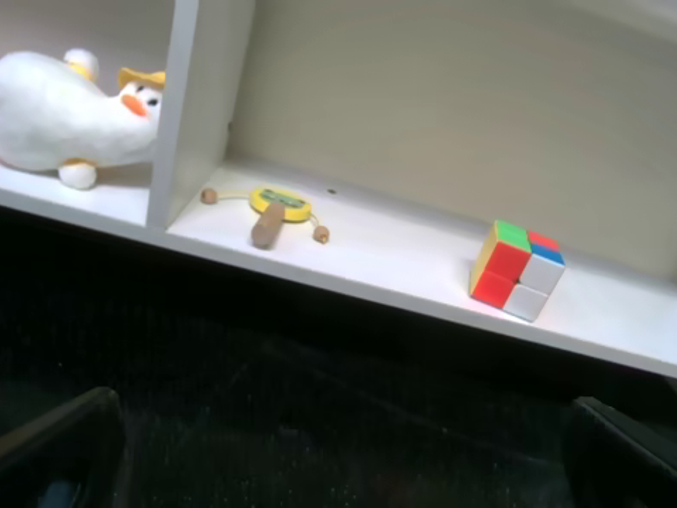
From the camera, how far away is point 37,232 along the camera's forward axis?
0.427m

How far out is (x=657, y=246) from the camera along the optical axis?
0.523 m

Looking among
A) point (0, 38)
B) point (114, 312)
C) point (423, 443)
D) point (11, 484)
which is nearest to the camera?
point (11, 484)

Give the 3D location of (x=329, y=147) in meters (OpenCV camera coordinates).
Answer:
(-0.009, -0.111, 0.482)

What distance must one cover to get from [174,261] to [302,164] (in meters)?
0.164

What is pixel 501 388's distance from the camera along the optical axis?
409mm

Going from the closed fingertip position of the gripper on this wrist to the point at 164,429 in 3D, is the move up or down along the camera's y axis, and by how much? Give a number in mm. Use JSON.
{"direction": "down", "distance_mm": 76}

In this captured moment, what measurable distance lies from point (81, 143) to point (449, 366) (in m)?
0.339

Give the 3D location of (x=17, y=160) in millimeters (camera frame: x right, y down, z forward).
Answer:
(-211, -62, 305)

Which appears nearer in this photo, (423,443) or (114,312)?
(423,443)

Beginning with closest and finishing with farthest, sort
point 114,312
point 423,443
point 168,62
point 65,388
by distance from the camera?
point 168,62, point 65,388, point 423,443, point 114,312

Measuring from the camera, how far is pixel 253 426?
30.0cm

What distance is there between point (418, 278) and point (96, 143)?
239 mm

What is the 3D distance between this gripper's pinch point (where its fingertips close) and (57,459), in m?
0.053

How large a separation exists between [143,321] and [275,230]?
13.0 cm

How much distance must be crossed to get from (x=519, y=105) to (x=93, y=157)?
385 mm

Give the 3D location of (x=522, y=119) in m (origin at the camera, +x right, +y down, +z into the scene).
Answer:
(0.187, -0.136, 0.466)

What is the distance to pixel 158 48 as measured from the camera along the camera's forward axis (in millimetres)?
427

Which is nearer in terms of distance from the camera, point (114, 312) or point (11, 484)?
point (11, 484)

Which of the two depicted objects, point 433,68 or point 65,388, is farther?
point 433,68

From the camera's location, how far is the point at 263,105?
0.464 metres

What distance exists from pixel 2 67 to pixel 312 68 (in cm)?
25.2

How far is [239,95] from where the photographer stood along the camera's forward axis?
457 mm

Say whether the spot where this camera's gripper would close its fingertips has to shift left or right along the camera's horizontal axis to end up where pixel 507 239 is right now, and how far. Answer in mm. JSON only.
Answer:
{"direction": "right", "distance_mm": 118}

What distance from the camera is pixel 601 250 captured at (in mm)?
527

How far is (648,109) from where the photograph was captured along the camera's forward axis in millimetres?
458

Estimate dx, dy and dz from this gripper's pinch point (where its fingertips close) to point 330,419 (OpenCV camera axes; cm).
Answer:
(-0.7, 8.5, 22.4)
